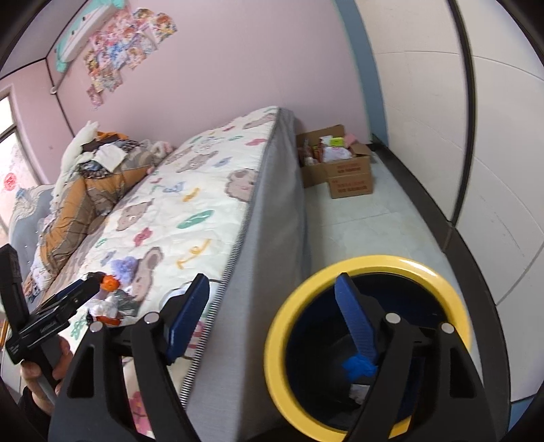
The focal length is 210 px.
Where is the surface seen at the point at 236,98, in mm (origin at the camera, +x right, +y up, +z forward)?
(-292, 959, 1415)

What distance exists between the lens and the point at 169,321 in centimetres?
7.6

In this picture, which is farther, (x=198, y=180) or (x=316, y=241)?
(x=316, y=241)

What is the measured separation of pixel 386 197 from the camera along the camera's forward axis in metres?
1.152

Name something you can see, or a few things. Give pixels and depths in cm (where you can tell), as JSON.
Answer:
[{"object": "narrow floor strip", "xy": [357, 220], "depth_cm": 109.3}, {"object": "blue crumpled scrap", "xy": [359, 367]}, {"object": "yellow-rimmed bin", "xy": [374, 264], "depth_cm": 28.4}]

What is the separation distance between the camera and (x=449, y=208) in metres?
0.624

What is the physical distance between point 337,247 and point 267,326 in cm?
78.0

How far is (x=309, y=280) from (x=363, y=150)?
4.676 feet

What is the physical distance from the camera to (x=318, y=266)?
964 mm

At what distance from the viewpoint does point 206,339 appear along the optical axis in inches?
10.45

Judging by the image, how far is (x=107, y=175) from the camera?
1.099 meters

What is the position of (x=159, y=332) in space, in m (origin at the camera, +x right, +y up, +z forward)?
(-0.050, -0.049, 0.072)

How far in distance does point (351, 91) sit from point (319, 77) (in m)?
0.275

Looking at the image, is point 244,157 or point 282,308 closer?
point 282,308

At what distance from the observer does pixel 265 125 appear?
0.997m

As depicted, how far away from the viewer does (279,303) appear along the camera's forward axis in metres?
0.375

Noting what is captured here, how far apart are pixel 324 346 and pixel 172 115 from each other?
75.21 inches

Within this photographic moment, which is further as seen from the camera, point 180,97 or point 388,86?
point 180,97
